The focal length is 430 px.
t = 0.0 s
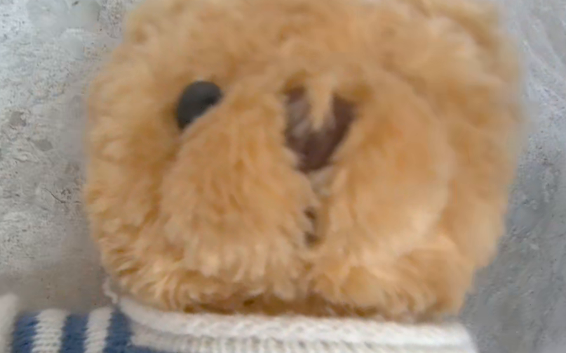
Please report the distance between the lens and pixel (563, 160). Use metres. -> Approx. 0.284 metres
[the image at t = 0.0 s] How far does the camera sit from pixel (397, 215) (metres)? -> Approx. 0.107 metres
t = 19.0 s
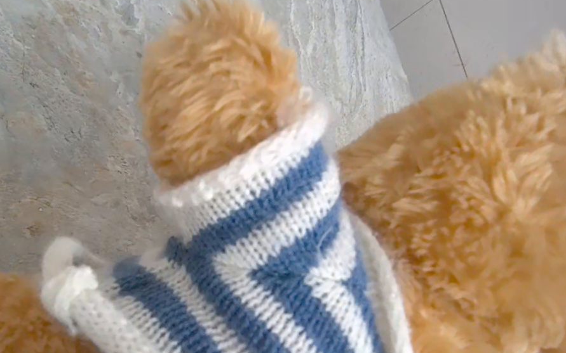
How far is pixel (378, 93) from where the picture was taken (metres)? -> Approx. 0.582 metres
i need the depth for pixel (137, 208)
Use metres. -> Approx. 0.280 metres
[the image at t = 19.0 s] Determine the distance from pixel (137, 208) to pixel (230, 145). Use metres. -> Approx. 0.201 metres
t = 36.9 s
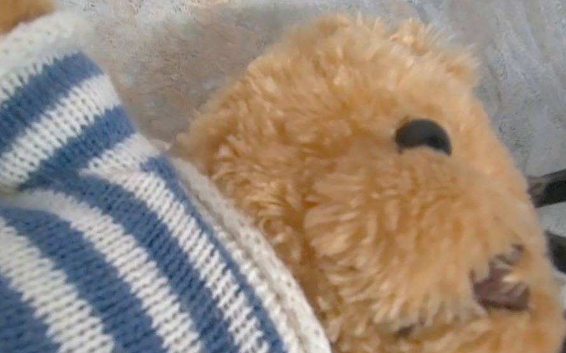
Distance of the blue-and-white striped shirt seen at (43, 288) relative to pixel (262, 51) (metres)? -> Approx. 0.152 metres
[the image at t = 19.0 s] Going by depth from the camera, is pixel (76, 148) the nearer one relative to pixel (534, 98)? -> No
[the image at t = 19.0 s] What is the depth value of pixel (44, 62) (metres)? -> Approx. 0.268 metres
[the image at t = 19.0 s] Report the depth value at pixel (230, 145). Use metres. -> Approx. 0.101 metres
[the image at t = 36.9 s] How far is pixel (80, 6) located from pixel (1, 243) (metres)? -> Approx. 0.116 metres
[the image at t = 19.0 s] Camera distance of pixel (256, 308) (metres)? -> Approx. 0.095 metres
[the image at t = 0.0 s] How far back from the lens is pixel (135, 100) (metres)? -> Approx. 0.126 metres
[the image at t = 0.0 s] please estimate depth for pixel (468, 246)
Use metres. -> Approx. 0.116 metres
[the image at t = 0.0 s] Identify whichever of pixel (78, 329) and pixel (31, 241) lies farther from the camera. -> Pixel (31, 241)
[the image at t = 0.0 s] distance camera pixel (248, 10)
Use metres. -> Approx. 0.135 metres
